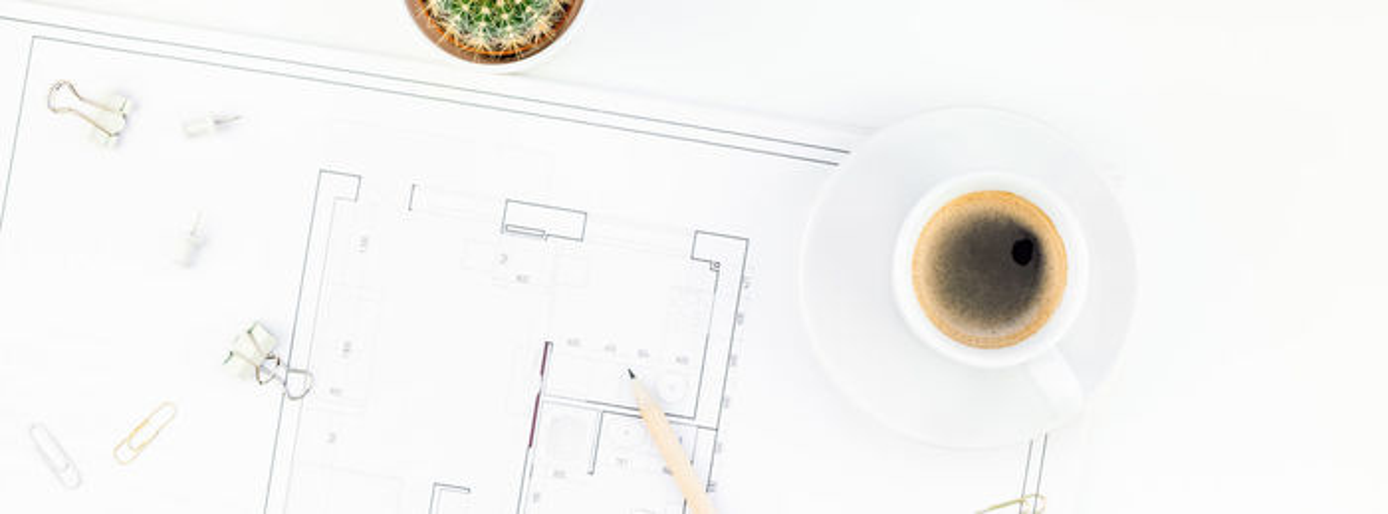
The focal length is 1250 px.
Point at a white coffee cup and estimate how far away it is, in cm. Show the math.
Pixel: (1038, 340)
Opposite edges: (934, 187), (1079, 407)
Size in the image = sqrt((1079 - 934)^2 + (407 - 187)^2) = 263 px
True size: about 10.8 cm
Distance = focal length * true size / size in the image = 1250 * 10.8 / 263 = 51.3 cm
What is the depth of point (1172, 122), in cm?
56.4
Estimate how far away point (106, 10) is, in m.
0.54
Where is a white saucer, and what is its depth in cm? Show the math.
Pixel: (867, 290)
Opposite edges: (915, 433), (990, 112)
Size in the image = sqrt((990 - 915)^2 + (433 - 112)^2) = 330 px
True size: about 14.0 cm
Distance = focal length * true size / size in the image = 1250 * 14.0 / 330 = 53.0 cm
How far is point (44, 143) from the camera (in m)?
0.55
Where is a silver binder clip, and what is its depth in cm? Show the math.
Pixel: (264, 364)
Opposite edges: (232, 342), (310, 389)
Size in the image = sqrt((310 - 232)^2 + (389 - 342)^2) = 91 px
True size: about 3.9 cm
Distance = focal length * true size / size in the image = 1250 * 3.9 / 91 = 53.6 cm
